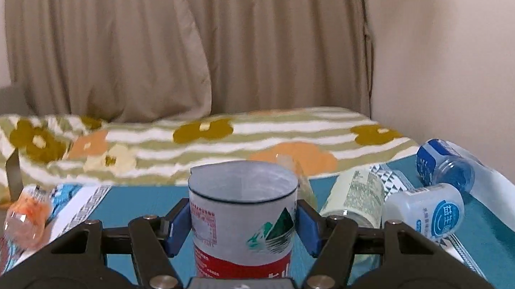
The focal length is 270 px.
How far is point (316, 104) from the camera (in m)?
1.44
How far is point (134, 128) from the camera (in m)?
1.20
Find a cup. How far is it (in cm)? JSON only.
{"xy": [242, 220], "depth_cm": 10.6}
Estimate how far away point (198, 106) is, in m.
1.31
